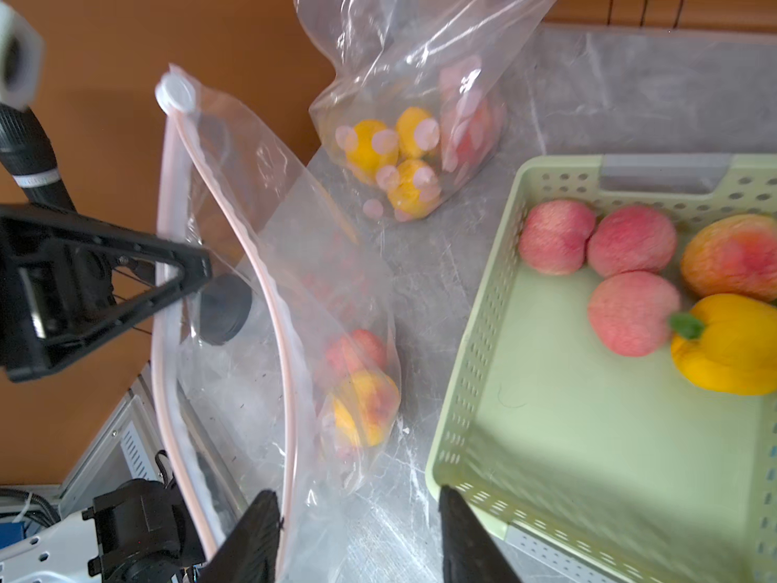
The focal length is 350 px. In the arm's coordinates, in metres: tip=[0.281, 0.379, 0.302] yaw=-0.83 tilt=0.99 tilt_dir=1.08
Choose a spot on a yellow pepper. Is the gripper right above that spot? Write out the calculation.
Yellow pepper: at (737, 342)
Spot straight below the gripper: (497, 497)
Offset right in the picture ≈ 0.172 m
Offset up in the picture ≈ 0.089 m
Picture right, in the arm's axes = (cos(yaw), sin(yaw)) = (cos(-0.83), sin(-0.83)) = (0.675, -0.738)
Picture up, in the arm's axes = (-sin(yaw), cos(yaw)) = (0.738, 0.675)
Move = offset right × picture right + offset up × picture up = 0.172 × (0.675, -0.738) + 0.089 × (0.738, 0.675) = (0.182, -0.067) m
Goal = tip + move = (0.281, 0.379) + (0.182, -0.067) = (0.463, 0.312) m
Length of the move = √(0.182² + (-0.067)²) = 0.194 m
Lined up (within 0.02 m)? 0.194 ≥ 0.02, so no
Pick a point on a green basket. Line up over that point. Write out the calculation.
Green basket: at (668, 489)
Spot straight below the gripper: (497, 497)
Offset right in the picture ≈ 0.121 m
Offset up in the picture ≈ 0.007 m
Picture right, in the arm's axes = (cos(yaw), sin(yaw)) = (cos(-0.83), sin(-0.83)) = (0.675, -0.738)
Picture up, in the arm's axes = (-sin(yaw), cos(yaw)) = (0.738, 0.675)
Move = offset right × picture right + offset up × picture up = 0.121 × (0.675, -0.738) + 0.007 × (0.738, 0.675) = (0.087, -0.085) m
Goal = tip + move = (0.281, 0.379) + (0.087, -0.085) = (0.368, 0.294) m
Length of the move = √(0.087² + (-0.085)²) = 0.122 m
Lined up already (within 0.02 m)? 0.122 ≥ 0.02, so no
